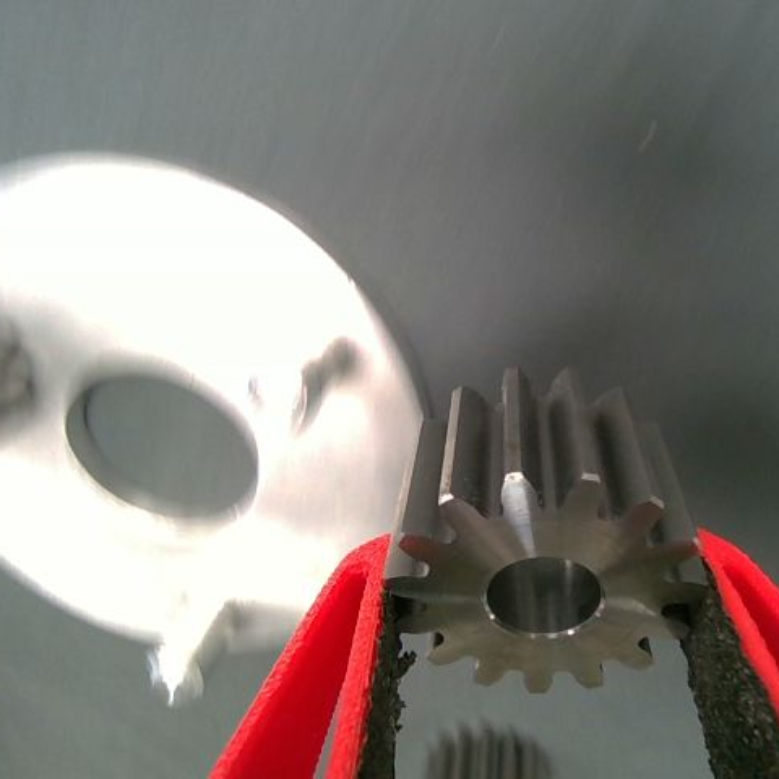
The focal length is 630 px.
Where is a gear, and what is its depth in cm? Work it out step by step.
Pixel: (562, 593)
Opposite edges: (482, 400), (585, 685)
Apparent size = sqrt((585 - 482)^2 + (685 - 400)^2) = 303 px
Actual size: about 4.4 cm
Depth = focal length * actual size / apparent size = 630 * 4.4 / 303 = 9.1 cm
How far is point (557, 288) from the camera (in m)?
0.142
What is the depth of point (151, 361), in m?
0.155
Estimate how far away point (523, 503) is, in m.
0.074
